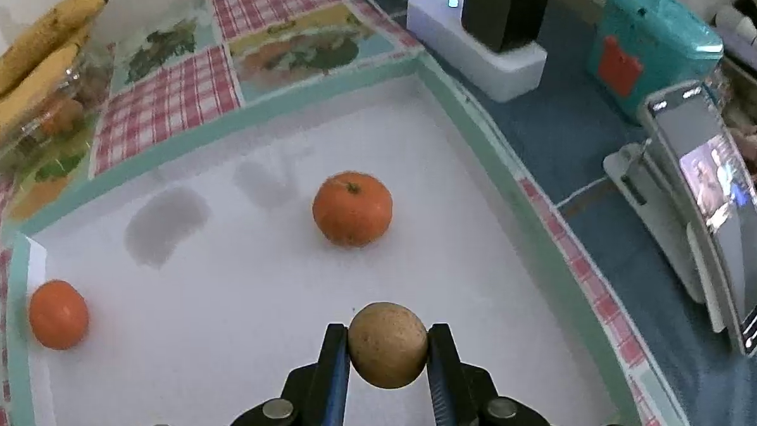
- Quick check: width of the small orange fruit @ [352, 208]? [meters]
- 0.037 m.
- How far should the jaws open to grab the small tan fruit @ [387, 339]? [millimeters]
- 23 mm.
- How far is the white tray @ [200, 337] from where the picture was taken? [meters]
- 0.172 m.
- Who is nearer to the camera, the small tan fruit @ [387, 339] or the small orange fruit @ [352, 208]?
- The small tan fruit.
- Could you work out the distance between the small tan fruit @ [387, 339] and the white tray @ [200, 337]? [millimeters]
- 114 mm.
